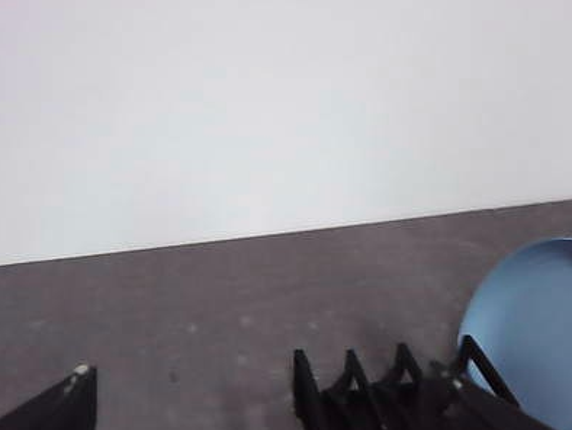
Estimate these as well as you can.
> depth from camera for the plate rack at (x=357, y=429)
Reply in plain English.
605 mm.
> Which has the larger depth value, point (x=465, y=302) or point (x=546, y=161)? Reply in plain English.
point (x=546, y=161)
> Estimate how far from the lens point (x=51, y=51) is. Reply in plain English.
783 mm or so.
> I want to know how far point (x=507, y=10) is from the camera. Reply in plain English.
Estimated at 879 mm.
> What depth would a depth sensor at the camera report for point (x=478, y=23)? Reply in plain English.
It's about 880 mm away.
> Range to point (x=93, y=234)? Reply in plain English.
Somewhere near 909 mm.
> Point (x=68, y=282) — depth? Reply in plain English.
Maybe 863 mm.
